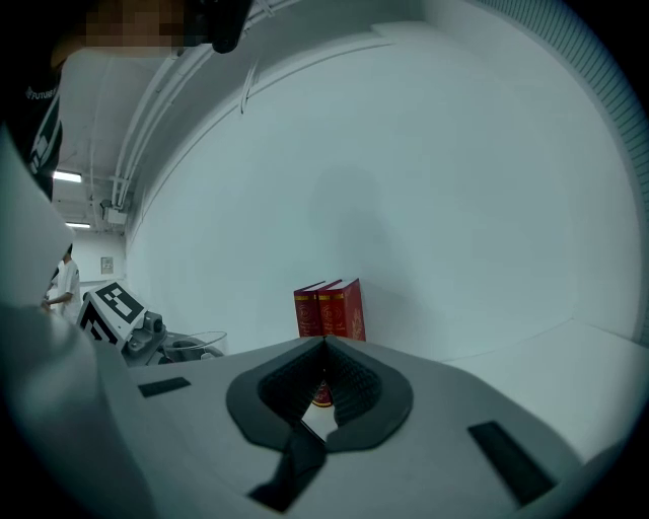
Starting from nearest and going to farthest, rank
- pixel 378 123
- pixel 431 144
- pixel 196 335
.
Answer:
pixel 431 144
pixel 378 123
pixel 196 335

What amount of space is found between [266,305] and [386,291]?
1.346 ft

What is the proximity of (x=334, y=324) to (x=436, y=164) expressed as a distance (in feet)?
1.601

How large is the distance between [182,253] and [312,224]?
92.8 cm

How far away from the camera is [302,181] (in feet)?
1.560

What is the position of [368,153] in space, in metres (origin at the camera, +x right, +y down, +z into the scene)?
(0.132, -0.320, 0.399)

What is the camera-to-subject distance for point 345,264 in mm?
428

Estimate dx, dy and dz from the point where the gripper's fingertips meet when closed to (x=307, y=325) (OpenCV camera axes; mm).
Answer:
(-25, 73, 169)

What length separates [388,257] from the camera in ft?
1.268

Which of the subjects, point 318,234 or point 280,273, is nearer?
point 318,234

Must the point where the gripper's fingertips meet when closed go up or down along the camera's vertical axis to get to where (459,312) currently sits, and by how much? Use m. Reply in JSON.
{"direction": "down", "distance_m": 0.088}

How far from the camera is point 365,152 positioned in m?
0.402

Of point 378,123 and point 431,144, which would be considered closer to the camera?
point 431,144

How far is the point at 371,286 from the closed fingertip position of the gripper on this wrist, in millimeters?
325

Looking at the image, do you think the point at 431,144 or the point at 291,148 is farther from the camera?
the point at 291,148

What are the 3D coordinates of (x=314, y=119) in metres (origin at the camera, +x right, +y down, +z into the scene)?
(-0.037, -0.534, 0.462)

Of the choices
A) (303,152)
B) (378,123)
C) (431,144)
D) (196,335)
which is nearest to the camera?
(431,144)

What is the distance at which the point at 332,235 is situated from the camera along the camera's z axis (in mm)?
441

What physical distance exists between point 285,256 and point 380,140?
1.573 ft

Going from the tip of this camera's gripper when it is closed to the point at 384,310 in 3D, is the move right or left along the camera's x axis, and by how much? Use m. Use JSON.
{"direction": "right", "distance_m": 0.170}

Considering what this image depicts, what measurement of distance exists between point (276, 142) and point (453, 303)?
2.693 ft

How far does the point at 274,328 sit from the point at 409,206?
0.585 metres

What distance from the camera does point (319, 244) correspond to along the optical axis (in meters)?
0.454

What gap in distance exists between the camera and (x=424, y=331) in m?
0.349

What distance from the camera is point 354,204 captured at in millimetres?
418

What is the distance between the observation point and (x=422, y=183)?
350 mm

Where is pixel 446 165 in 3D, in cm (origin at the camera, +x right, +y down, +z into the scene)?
(34.1, -26.2, 32.1)
